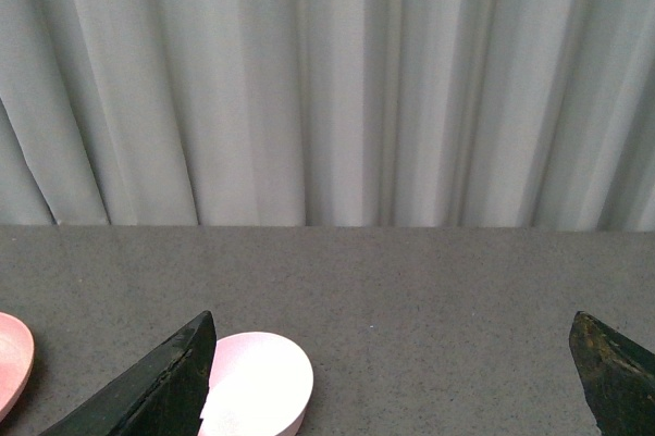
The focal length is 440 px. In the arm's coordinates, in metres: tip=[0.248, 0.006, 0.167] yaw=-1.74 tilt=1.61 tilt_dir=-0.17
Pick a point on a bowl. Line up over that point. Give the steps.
Bowl: at (256, 396)
Going straight down, the gripper lands: below the image
Error right in the image ≈ -0.105 m
Error up in the image ≈ 0.222 m
Image right, in the arm's axes = (cos(yaw), sin(yaw)) = (cos(-1.74), sin(-1.74)) = (-0.168, -0.986)
Image up, in the arm's axes = (-sin(yaw), cos(yaw)) = (0.986, -0.168)
Move = error right × image right + error up × image up = -0.105 × (-0.168, -0.986) + 0.222 × (0.986, -0.168) = (0.237, 0.066) m
Target = tip + move = (0.248, 0.006) + (0.237, 0.066) = (0.485, 0.072) m
Distance to move = √(0.237² + 0.066²) = 0.246 m
Lined up before moving (within 0.02 m)? 0.246 ≥ 0.02, so no
